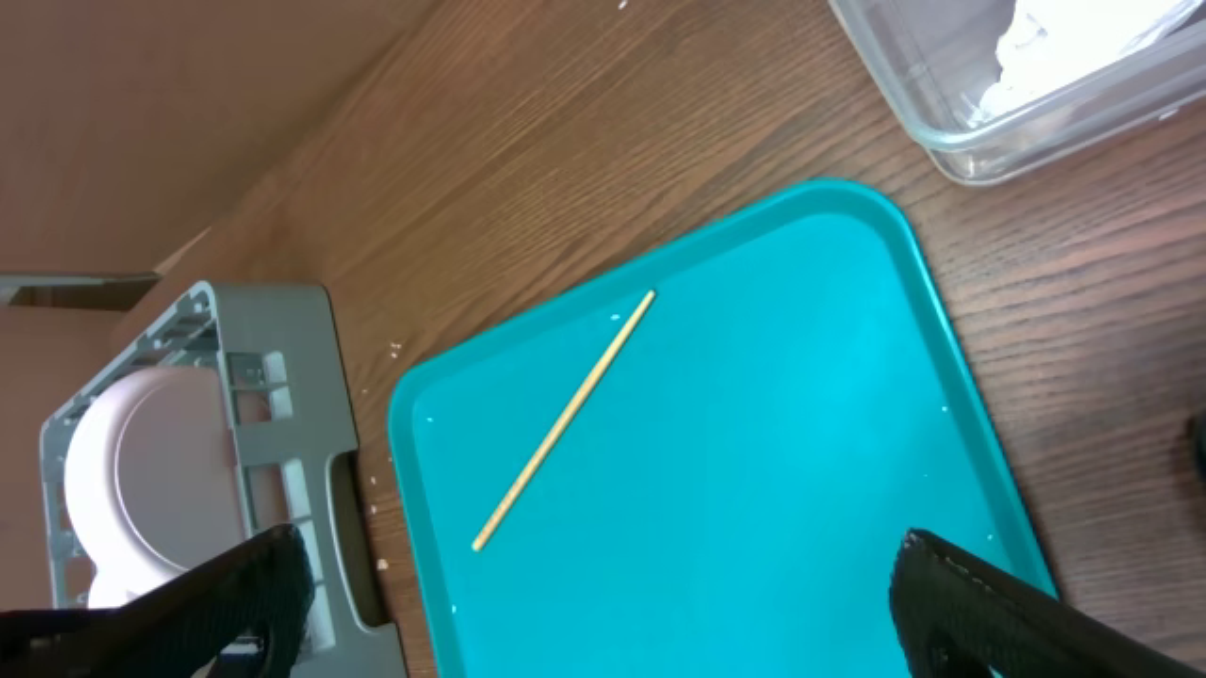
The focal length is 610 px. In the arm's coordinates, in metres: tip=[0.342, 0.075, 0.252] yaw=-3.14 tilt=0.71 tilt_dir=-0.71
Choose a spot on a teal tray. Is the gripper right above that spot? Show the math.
Teal tray: at (777, 439)
Going straight down, the gripper lands at: (875, 412)
Offset right in the image ≈ -0.051 m
Offset up in the image ≈ -0.019 m
Image right, in the arm's axes = (cos(yaw), sin(yaw)) = (cos(-3.14), sin(-3.14)) = (-1.000, -0.002)
Image up, in the arm's axes = (-sin(yaw), cos(yaw)) = (0.002, -1.000)
Move = offset right × image right + offset up × image up = -0.051 × (-1.000, -0.002) + (-0.019) × (0.002, -1.000) = (0.051, 0.019) m
Goal = tip + move = (0.342, 0.075) + (0.051, 0.019) = (0.393, 0.094) m
Distance to move = √(0.051² + 0.019²) = 0.054 m
Lined up (within 0.02 m)? 0.054 ≥ 0.02, so no
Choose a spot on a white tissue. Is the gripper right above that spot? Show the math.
White tissue: at (1069, 36)
Going straight down, the gripper lands at: (875, 412)
Offset right in the image ≈ 0.076 m
Offset up in the image ≈ 0.158 m
Image right, in the arm's axes = (cos(yaw), sin(yaw)) = (cos(-3.14), sin(-3.14)) = (-1.000, -0.002)
Image up, in the arm's axes = (-sin(yaw), cos(yaw)) = (0.002, -1.000)
Move = offset right × image right + offset up × image up = 0.076 × (-1.000, -0.002) + 0.158 × (0.002, -1.000) = (-0.076, -0.158) m
Goal = tip + move = (0.342, 0.075) + (-0.076, -0.158) = (0.266, -0.083) m
Distance to move = √((-0.076)² + (-0.158)²) = 0.175 m
Lined up (within 0.02 m)? 0.175 ≥ 0.02, so no
